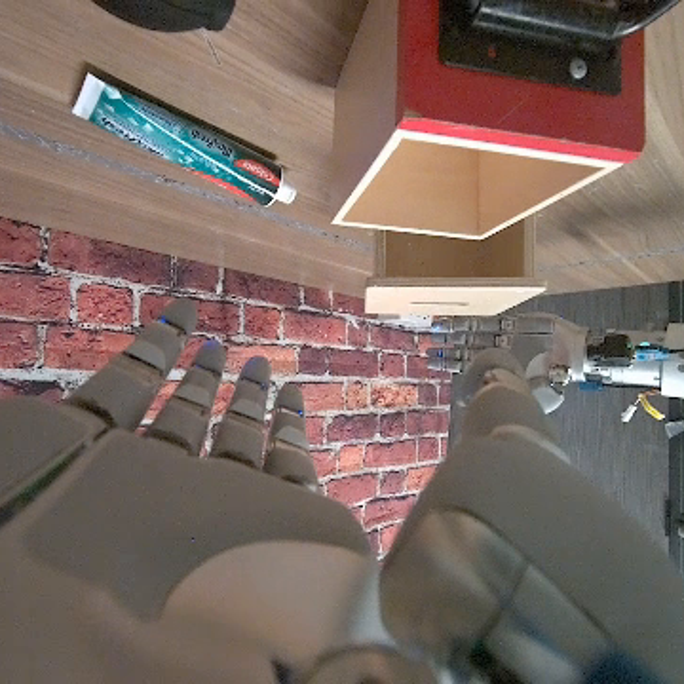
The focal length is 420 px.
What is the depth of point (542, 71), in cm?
17.9
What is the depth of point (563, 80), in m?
0.18
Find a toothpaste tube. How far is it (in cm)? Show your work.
Location: (141, 122)
Edges: (81, 91), (294, 196)
Size in pixels = √((294 - 81)² + (196 - 91)²) = 237 px
True size ≈ 18.1 cm
Depth = focal length · true size / size in pixels = 420 · 18.1 / 237 = 32.1 cm
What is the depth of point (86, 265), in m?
0.63
